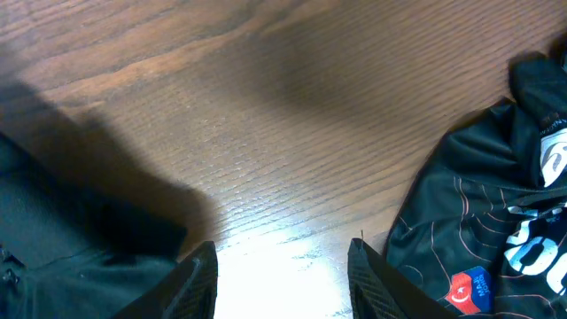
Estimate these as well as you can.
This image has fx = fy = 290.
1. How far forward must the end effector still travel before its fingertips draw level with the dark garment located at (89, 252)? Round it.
0.08 m
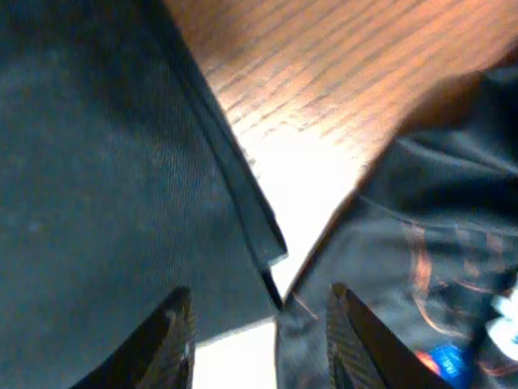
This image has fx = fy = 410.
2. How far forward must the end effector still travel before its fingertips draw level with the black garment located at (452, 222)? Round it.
0.05 m
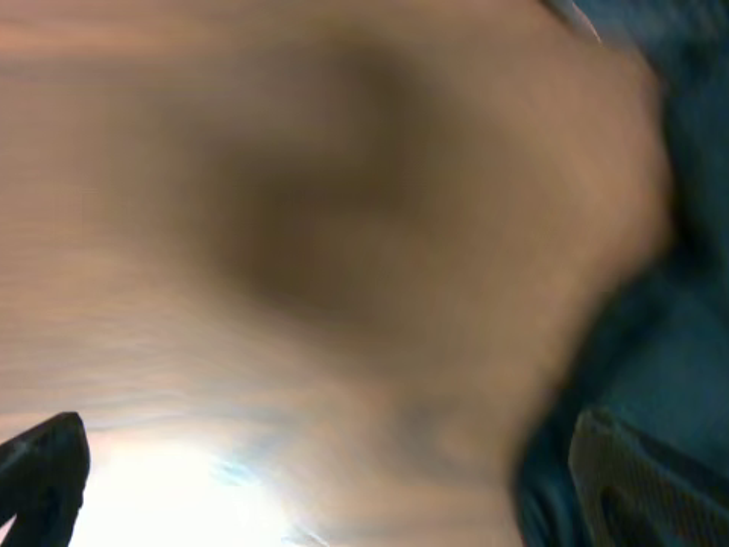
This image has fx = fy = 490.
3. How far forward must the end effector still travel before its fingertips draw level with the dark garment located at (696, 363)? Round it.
0.12 m
